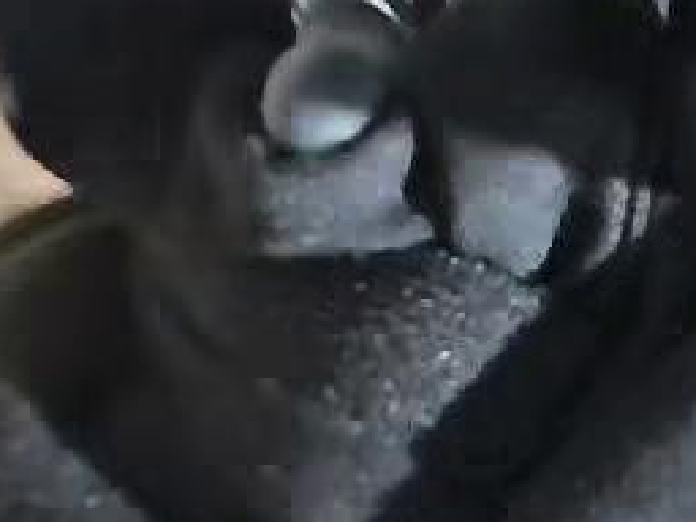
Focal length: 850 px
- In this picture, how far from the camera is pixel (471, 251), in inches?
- ~2.8 in
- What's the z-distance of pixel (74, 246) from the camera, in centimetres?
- ~10.1 cm
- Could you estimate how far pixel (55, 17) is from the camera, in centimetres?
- ~12.6 cm
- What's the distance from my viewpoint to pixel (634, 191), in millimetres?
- ~69 mm
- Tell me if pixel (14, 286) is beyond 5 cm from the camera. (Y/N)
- Y
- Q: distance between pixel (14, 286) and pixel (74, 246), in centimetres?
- ~0.8 cm
